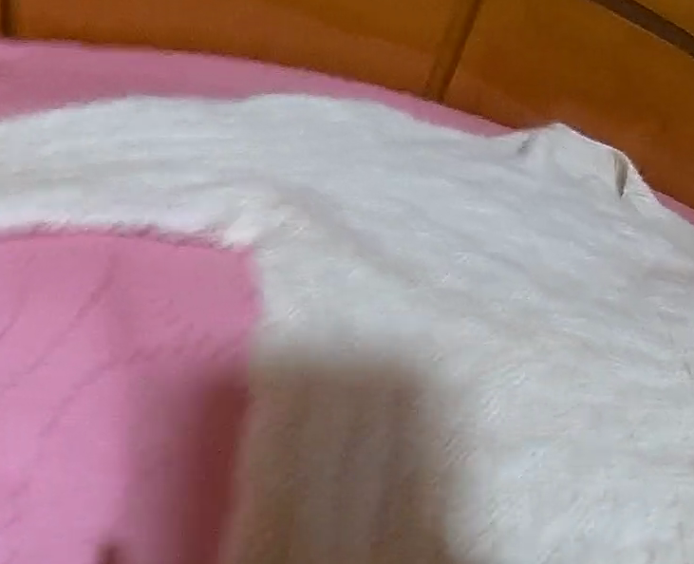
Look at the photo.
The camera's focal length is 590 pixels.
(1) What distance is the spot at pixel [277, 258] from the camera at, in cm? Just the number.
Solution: 20.9
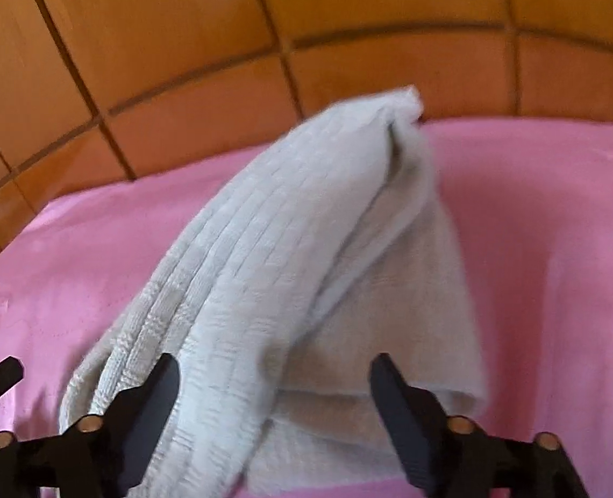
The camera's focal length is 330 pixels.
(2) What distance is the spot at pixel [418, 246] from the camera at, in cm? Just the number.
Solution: 23.1
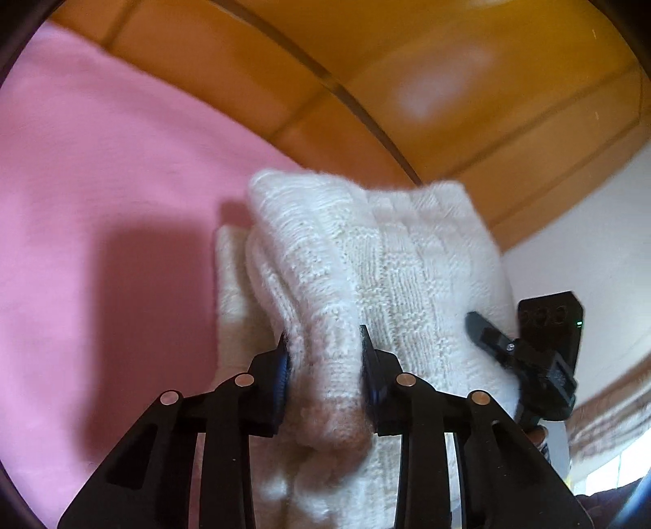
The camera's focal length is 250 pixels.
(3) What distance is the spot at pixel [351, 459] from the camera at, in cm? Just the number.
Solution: 8.3
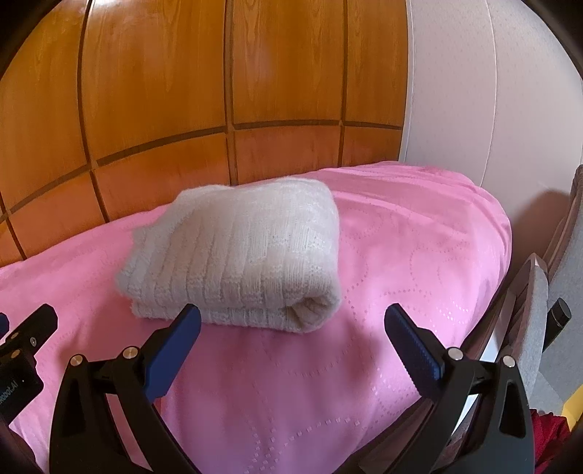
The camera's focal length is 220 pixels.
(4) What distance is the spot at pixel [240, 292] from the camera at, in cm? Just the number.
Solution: 17.6
